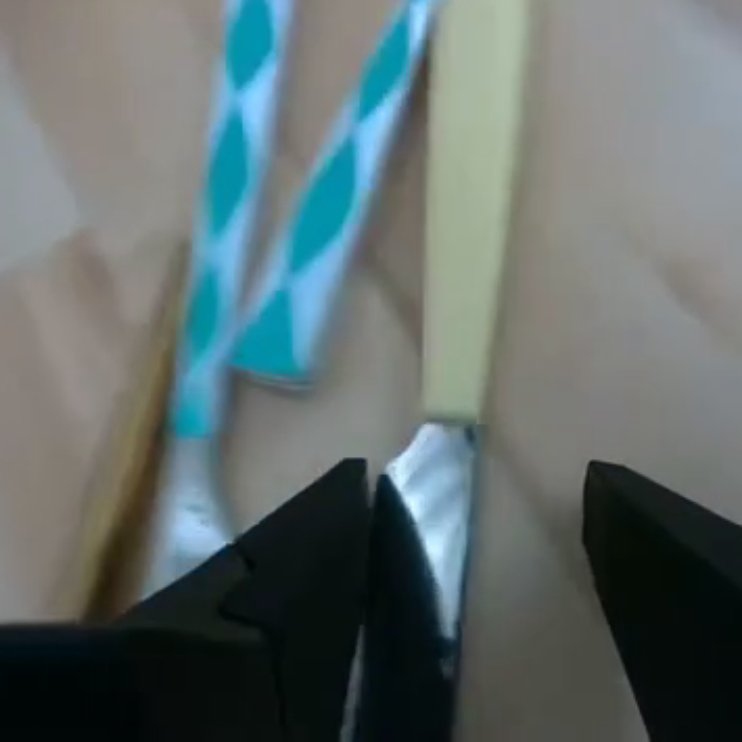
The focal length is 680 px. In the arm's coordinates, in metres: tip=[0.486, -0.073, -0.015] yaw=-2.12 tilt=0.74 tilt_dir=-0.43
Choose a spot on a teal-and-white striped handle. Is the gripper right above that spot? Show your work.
Teal-and-white striped handle: pixel (222, 264)
Where the gripper would land: (479, 490)
Offset right in the picture ≈ -0.036 m
Offset up in the picture ≈ 0.028 m
Picture right, in the arm's axes = (cos(yaw), sin(yaw)) = (cos(-2.12), sin(-2.12)) = (-0.522, -0.853)
Picture up, in the arm's axes = (-sin(yaw), cos(yaw)) = (0.853, -0.522)
Move = offset right × picture right + offset up × picture up = -0.036 × (-0.522, -0.853) + 0.028 × (0.853, -0.522) = (0.043, 0.016) m
Goal = tip + move = (0.486, -0.073) + (0.043, 0.016) = (0.529, -0.057) m
Distance to move = √(0.043² + 0.016²) = 0.046 m
Lined up (within 0.02 m)? 0.046 ≥ 0.02, so no
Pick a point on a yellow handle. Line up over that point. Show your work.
Yellow handle: pixel (477, 97)
Where the gripper would land: (479, 490)
Offset right in the picture ≈ 0.003 m
Offset up in the picture ≈ 0.057 m
Picture right, in the arm's axes = (cos(yaw), sin(yaw)) = (cos(-2.12), sin(-2.12)) = (-0.522, -0.853)
Picture up, in the arm's axes = (-sin(yaw), cos(yaw)) = (0.853, -0.522)
Move = offset right × picture right + offset up × picture up = 0.003 × (-0.522, -0.853) + 0.057 × (0.853, -0.522) = (0.047, -0.032) m
Goal = tip + move = (0.486, -0.073) + (0.047, -0.032) = (0.533, -0.105) m
Distance to move = √(0.047² + (-0.032)²) = 0.057 m
Lined up to begin with (within 0.02 m)? 0.057 ≥ 0.02, so no
